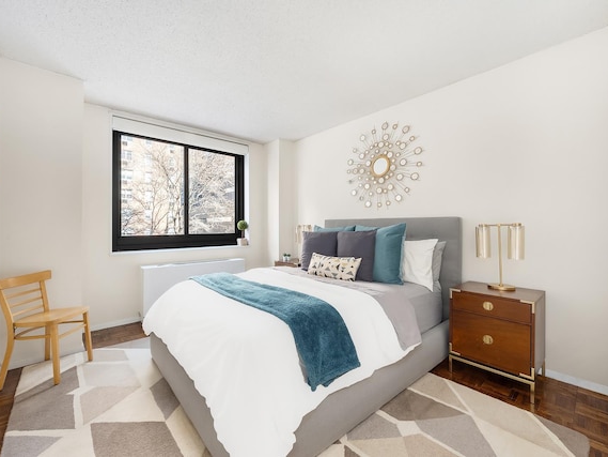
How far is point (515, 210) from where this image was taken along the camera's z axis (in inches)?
96.9

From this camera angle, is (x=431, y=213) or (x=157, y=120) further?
(x=157, y=120)

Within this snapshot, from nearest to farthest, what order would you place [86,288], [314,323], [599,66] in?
[314,323]
[599,66]
[86,288]

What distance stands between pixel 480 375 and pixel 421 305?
2.34 feet

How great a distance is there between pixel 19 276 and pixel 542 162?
4276 millimetres

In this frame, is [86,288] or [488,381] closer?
[488,381]

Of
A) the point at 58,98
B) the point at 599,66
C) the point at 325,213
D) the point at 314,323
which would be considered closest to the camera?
the point at 314,323

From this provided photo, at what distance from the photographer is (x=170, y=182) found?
4000 millimetres

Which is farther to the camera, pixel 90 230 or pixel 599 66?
pixel 90 230

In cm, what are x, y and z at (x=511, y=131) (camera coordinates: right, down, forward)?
(173, -81, 249)

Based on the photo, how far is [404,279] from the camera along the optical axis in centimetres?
266

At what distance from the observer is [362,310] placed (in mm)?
1860

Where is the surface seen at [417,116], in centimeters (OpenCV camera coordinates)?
(119, -119, 310)

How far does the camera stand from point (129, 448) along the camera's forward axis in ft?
4.95

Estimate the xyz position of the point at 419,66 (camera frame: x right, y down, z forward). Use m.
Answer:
(0.99, -1.39, 2.53)

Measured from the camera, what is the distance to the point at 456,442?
161cm

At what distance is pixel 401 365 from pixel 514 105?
2.29m

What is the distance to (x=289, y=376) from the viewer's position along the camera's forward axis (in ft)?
4.43

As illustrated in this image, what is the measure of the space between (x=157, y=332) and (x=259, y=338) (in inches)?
45.9

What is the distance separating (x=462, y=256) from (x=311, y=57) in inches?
87.1

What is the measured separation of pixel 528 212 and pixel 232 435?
2.62 m

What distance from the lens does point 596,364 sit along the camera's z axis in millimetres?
2141

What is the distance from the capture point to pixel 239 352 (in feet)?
4.40
